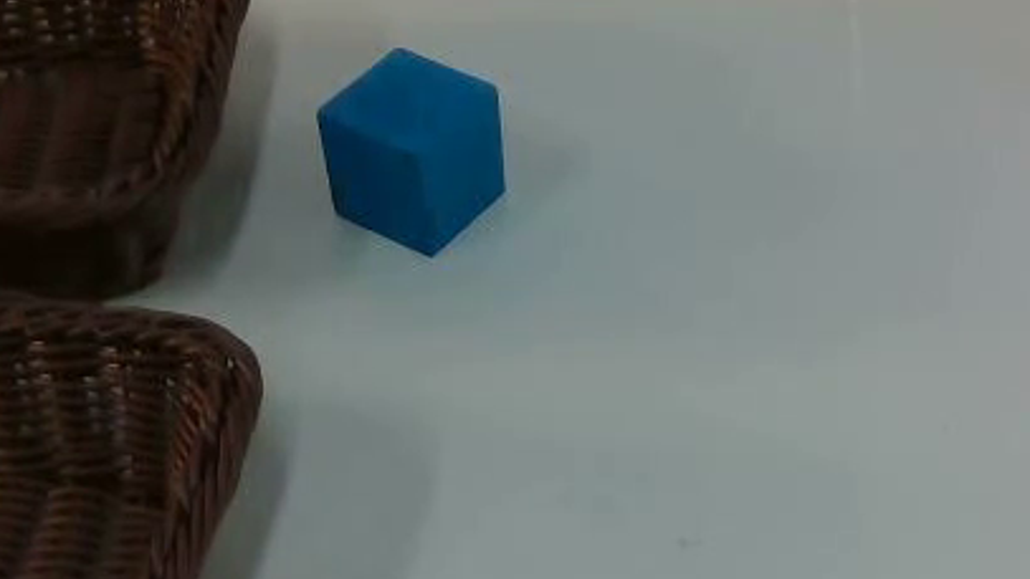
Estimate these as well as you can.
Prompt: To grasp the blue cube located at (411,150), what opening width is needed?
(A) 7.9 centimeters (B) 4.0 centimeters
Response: (A) 7.9 centimeters

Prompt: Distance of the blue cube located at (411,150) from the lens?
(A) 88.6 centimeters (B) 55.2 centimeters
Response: (B) 55.2 centimeters

